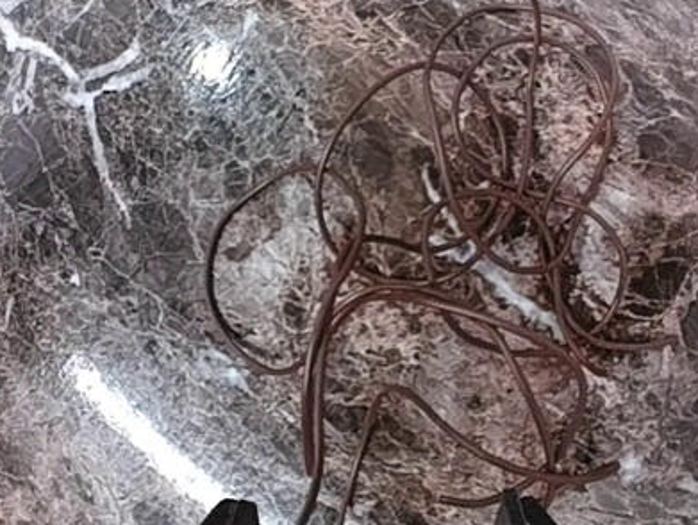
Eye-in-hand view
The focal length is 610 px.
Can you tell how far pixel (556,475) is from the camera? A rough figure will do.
Roughly 15 centimetres.
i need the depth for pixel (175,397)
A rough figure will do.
Roughly 17 centimetres.
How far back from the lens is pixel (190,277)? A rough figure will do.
Roughly 17 centimetres.
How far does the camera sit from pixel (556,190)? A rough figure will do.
Roughly 15 centimetres.
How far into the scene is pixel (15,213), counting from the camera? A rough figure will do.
Roughly 19 centimetres.
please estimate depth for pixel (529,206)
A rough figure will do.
Roughly 16 centimetres.
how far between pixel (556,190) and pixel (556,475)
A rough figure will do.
Roughly 8 centimetres.
